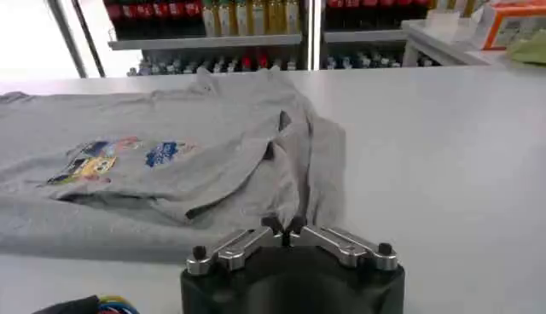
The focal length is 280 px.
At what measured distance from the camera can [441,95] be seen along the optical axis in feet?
1.517

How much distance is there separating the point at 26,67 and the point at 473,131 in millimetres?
2791

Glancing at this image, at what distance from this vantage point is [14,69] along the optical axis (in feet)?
6.834

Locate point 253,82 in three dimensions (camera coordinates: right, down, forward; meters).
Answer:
(-0.043, -0.153, 0.539)

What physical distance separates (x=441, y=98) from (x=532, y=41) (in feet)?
1.004

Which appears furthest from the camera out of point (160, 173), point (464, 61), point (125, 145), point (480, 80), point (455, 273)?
point (464, 61)

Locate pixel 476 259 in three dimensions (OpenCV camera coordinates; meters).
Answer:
(0.148, 0.072, 0.206)

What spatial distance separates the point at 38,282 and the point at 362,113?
0.398 meters

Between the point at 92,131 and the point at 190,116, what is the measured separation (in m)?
0.140

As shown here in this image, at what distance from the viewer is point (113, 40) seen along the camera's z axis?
1.300m

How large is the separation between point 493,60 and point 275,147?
1.980ft

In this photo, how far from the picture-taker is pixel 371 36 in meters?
1.191

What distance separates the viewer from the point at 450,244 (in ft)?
0.718

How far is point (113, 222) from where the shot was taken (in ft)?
0.744

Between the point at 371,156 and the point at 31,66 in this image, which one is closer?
the point at 371,156

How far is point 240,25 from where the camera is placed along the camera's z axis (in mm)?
1231

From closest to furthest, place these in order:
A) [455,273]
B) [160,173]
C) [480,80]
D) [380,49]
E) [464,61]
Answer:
[455,273], [160,173], [480,80], [464,61], [380,49]

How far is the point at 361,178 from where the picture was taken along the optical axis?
0.290 metres

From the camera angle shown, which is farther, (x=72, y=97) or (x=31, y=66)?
(x=31, y=66)

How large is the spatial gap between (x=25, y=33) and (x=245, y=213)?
2.568 meters

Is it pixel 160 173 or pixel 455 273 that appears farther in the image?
pixel 160 173

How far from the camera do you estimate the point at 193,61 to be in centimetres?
145.7

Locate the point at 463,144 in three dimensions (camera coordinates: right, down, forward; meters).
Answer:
(0.225, -0.021, 0.337)
